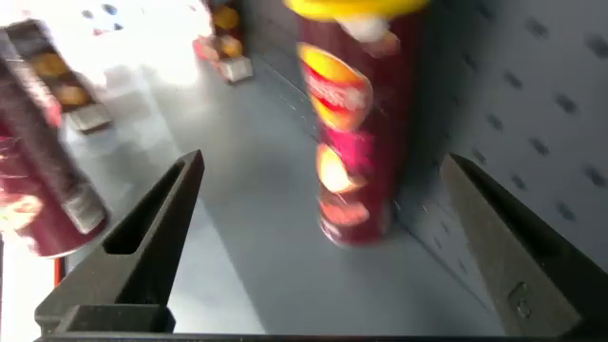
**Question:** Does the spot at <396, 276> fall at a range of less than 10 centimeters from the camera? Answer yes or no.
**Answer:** no

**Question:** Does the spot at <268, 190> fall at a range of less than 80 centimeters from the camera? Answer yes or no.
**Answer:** yes

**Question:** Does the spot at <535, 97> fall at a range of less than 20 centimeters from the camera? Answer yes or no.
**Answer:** yes

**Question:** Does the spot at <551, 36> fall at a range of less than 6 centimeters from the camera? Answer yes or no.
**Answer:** no

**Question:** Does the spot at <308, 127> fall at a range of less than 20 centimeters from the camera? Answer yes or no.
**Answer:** no

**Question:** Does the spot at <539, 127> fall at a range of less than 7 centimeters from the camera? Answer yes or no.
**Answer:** no

